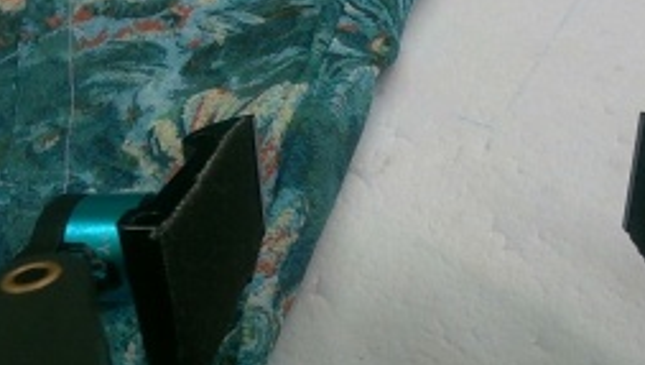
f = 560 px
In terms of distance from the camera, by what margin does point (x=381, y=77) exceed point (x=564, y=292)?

5.9 cm

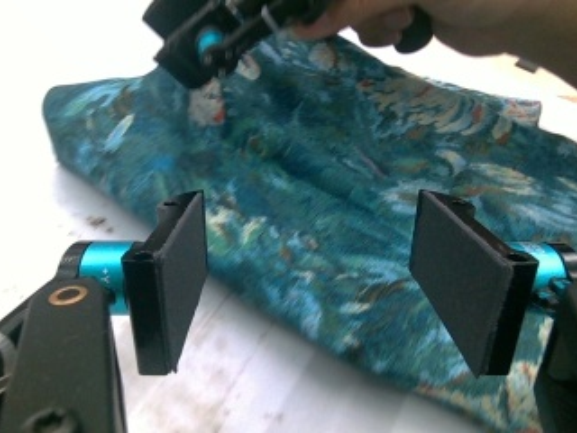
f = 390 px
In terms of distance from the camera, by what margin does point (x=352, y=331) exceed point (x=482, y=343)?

6.1 cm

